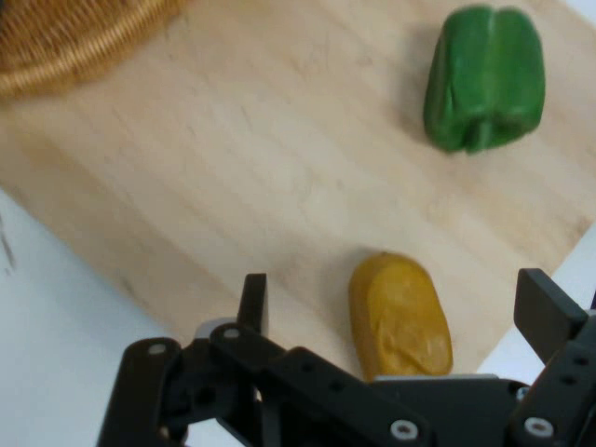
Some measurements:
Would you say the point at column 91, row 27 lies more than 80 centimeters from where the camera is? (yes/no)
no
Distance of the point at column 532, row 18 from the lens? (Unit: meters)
0.40
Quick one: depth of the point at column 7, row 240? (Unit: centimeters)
36
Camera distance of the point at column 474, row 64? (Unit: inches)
13
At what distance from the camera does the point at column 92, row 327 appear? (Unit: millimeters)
350
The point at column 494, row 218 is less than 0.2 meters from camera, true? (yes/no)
no
